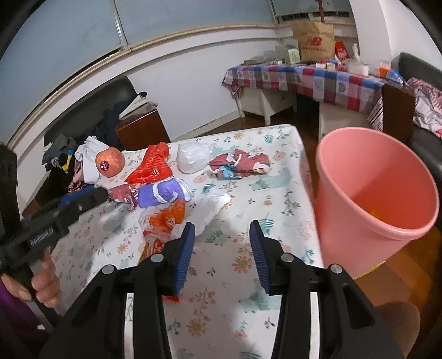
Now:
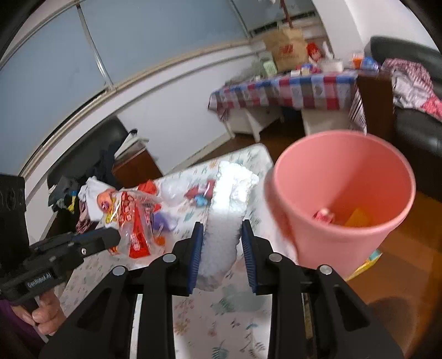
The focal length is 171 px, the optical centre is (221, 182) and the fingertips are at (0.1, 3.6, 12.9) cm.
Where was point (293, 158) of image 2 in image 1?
[331, 144]
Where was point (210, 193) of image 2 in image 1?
[241, 165]
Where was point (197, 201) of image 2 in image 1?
[224, 171]
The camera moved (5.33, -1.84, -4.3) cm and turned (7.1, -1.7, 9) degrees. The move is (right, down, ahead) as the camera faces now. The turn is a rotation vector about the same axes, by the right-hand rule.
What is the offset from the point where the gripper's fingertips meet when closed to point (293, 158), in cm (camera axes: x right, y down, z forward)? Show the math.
In image 1: (331, 144)
Lens distortion: too large to triangulate
Depth by eye ≈ 28.0 cm
Right of the camera ≈ 12.6 cm
Down from the camera ≈ -4.2 cm
Offset = (right, down, depth) − fingertips = (12.6, -4.2, 28.0) − (0.1, 3.6, 12.9) = (12.5, -7.8, 15.1) cm
Would closing now pinch that exact spot? no
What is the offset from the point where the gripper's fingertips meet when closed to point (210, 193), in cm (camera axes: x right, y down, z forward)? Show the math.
In image 1: (241, 165)
Lens distortion: small
Corrected for the turn = (241, 165) rotated by (-7.1, 1.7, -9) degrees = (245, 183)
Parallax in x = 245 − 210 = 35 px
Pixels from centre = 245 − 221 = 24 px
Depth = (focal length × move right − pixels from centre × move ahead) ÷ parallax = (171 × 5.33 − 24 × (-4.3)) ÷ 35 = (911.43 − (-103.2)) ÷ 35 = 1014.63 ÷ 35 = 29.0 cm
Right of the camera = (x − centre x) × depth ÷ focal length = (210 − 221) × 29.0 ÷ 171 = -1.9 cm
Down from the camera = (y − centre y) × depth ÷ focal length = (193 − 182) × 29.0 ÷ 171 = 1.9 cm
Offset = (right, down, depth) − fingertips = (-1.9, 1.9, 29.0) − (0.1, 3.6, 12.9) = (-2.0, -1.7, 16.1) cm
Would closing now pinch that exact spot? no
